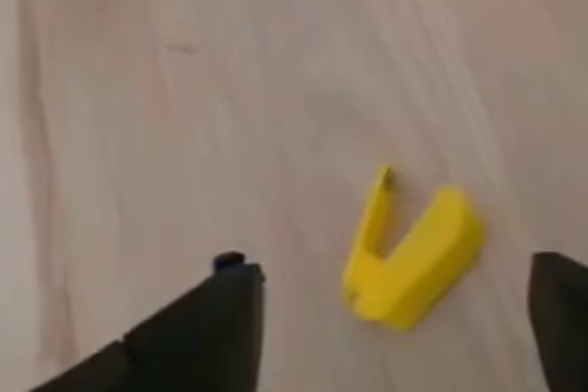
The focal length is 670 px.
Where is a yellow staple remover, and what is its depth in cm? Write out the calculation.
Position in the image: (405, 256)
Edges: (355, 235), (465, 272)
Span in the image = √((465 − 355)² + (272 − 235)²) = 116 px
Actual span ≈ 2.9 cm
Depth = focal length × actual span / span in the image = 670 × 2.9 / 116 = 16.8 cm
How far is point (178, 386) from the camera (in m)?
0.064
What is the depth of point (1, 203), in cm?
22.3
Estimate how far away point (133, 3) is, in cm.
22.6
